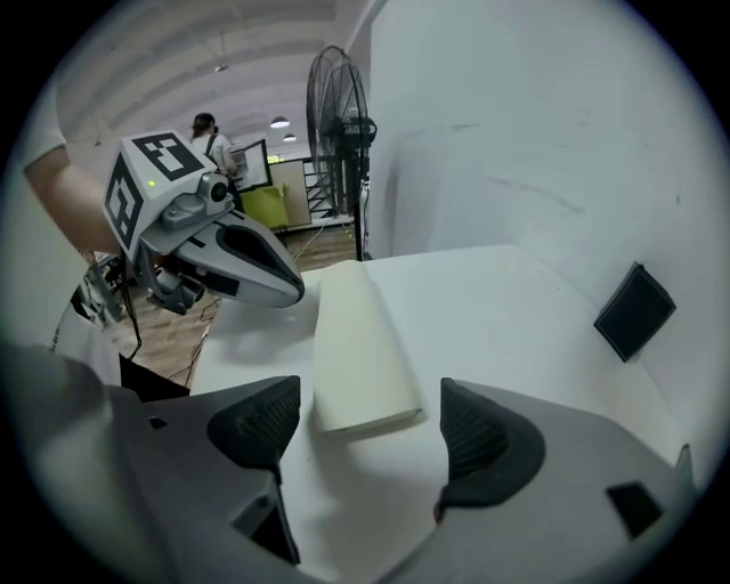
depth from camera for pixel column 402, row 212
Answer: Roughly 923 mm.
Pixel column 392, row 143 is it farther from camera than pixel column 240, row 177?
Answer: Nope.
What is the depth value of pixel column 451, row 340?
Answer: Roughly 162 mm.
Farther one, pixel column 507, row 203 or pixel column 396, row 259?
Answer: Pixel column 507, row 203.
